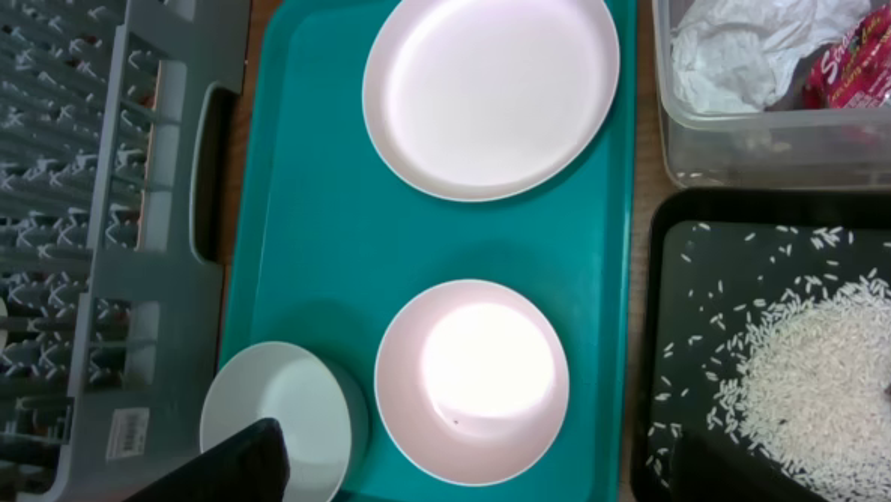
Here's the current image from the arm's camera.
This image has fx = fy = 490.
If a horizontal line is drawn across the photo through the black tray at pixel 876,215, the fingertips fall below it.
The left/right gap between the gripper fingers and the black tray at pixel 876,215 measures 23 cm right.
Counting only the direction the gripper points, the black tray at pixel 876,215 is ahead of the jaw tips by 19 cm.
